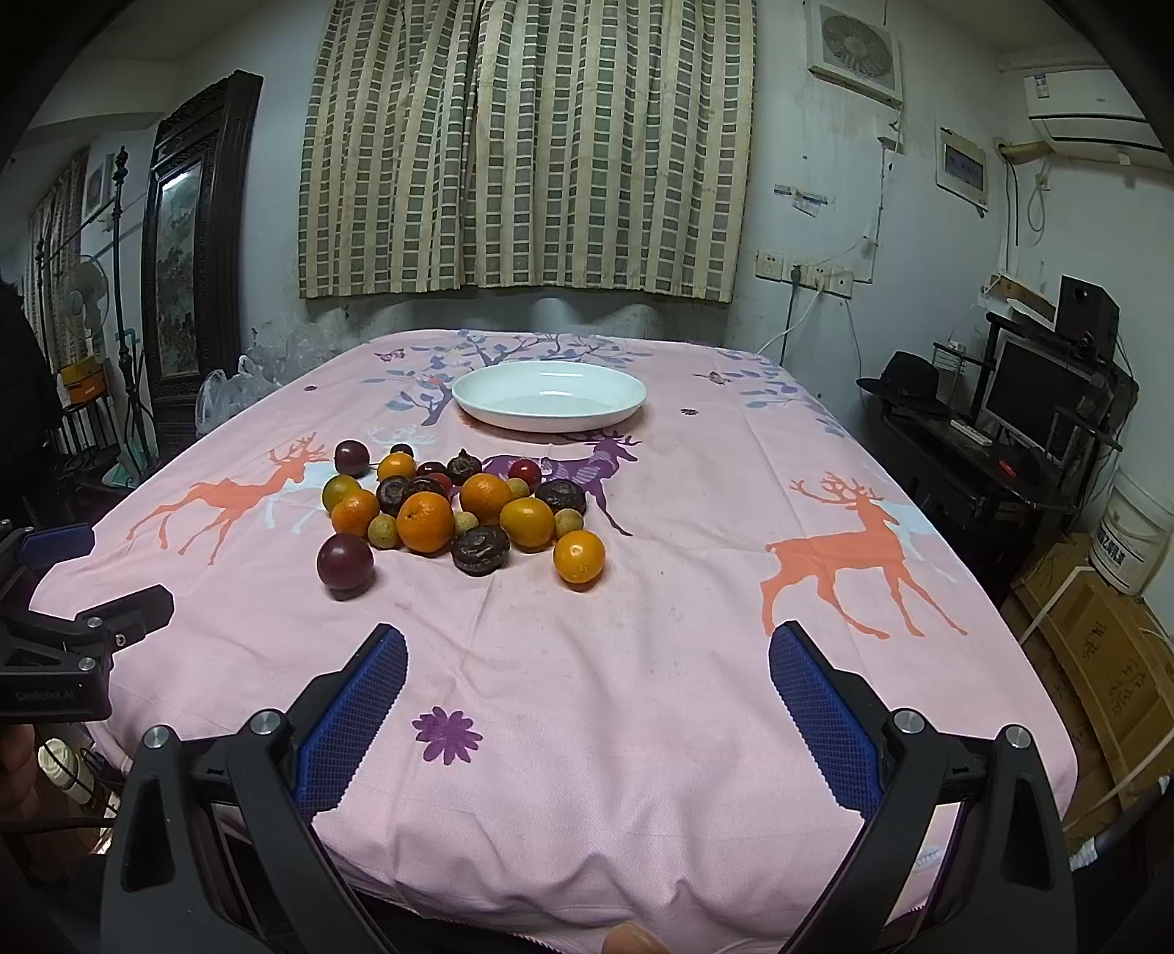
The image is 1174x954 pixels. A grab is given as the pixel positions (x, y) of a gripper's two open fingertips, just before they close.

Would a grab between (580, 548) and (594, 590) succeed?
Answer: Yes

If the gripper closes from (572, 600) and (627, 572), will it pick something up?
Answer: No

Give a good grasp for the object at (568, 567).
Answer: [[539, 567], [617, 570]]

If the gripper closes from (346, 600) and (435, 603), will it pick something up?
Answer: No

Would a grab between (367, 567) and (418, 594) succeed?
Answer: No

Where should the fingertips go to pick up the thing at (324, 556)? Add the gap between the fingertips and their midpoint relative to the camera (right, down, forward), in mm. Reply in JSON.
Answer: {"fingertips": [[307, 587], [389, 563]], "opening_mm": 64, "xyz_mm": [-169, 53, 282]}

